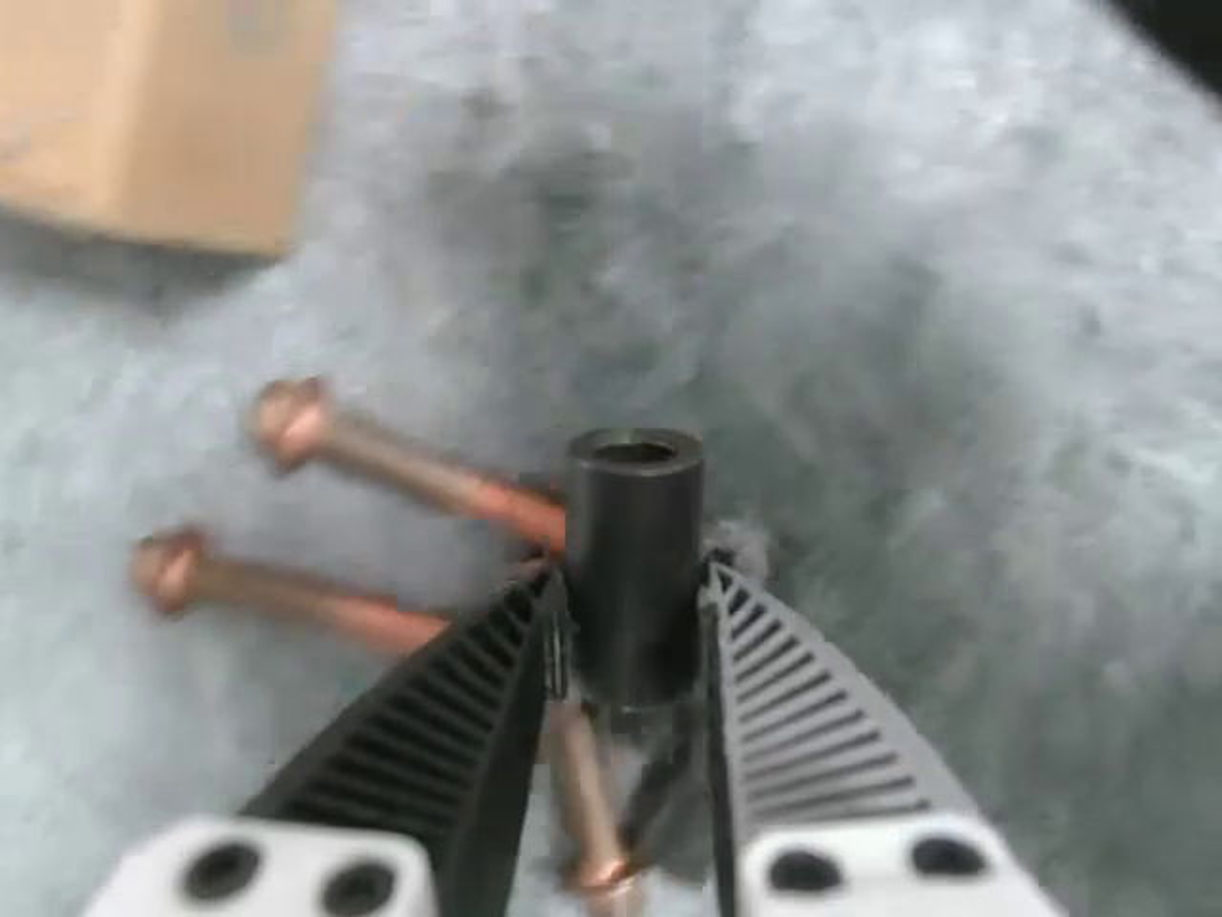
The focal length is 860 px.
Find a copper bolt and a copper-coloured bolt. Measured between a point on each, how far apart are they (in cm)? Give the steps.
Copper bolt: pixel (180, 574), depth ≈ 18.0 cm
Copper-coloured bolt: pixel (604, 877), depth ≈ 17.1 cm
Difference in the image plane ≈ 10.6 cm
Depth difference = 18.0 − 17.1 = 0.9 cm
Distance = √(difference in the image plane² + depth difference²) = √(10.6² + 0.9²) = 10.6 cm
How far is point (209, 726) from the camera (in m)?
0.196
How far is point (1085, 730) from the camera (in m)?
0.163
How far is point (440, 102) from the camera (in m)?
0.168
